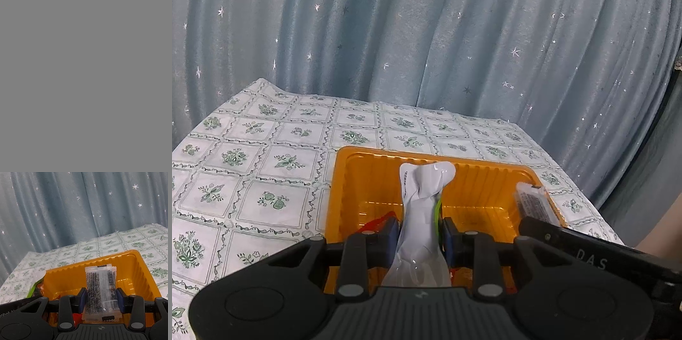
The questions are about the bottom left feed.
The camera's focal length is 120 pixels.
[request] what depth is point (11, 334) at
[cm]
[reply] 4.4 cm
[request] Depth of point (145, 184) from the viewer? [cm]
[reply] 47.7 cm
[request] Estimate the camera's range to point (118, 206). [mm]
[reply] 604 mm
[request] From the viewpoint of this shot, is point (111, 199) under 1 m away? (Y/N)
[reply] Y
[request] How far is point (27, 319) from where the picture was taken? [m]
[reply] 0.059 m
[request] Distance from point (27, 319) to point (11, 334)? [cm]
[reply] 1.6 cm
